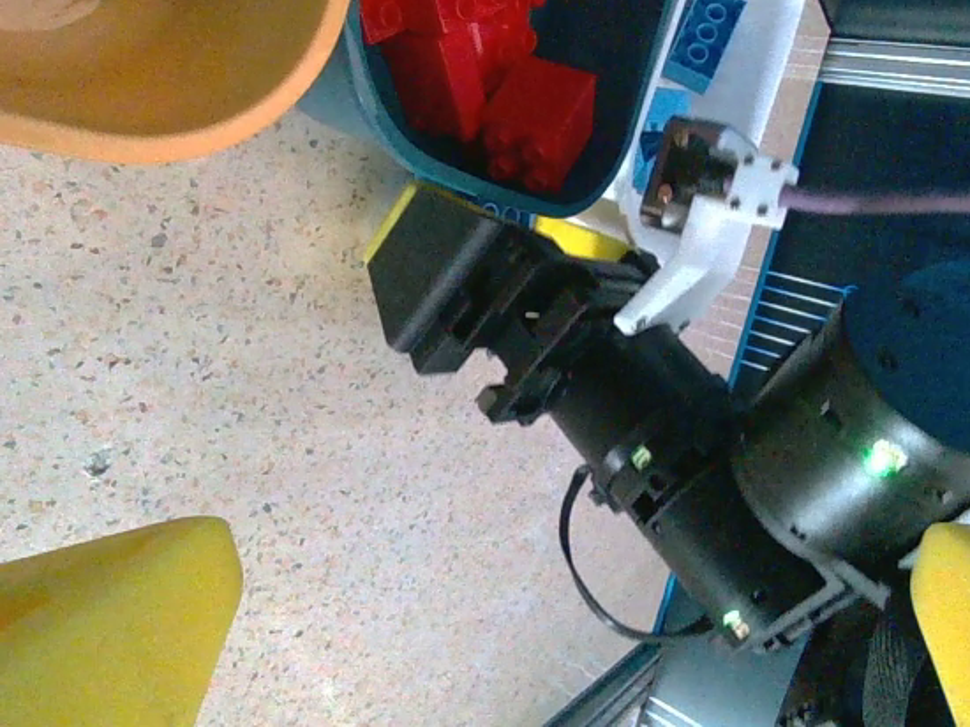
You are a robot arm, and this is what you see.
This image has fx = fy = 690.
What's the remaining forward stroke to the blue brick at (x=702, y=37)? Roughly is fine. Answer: 40 cm
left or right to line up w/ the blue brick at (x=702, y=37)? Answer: right
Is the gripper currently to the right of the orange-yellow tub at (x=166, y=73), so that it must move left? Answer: yes
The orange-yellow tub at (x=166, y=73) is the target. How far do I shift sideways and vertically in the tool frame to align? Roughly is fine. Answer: left: 10 cm, up: 5 cm
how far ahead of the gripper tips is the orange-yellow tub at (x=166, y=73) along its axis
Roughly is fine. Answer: 10 cm
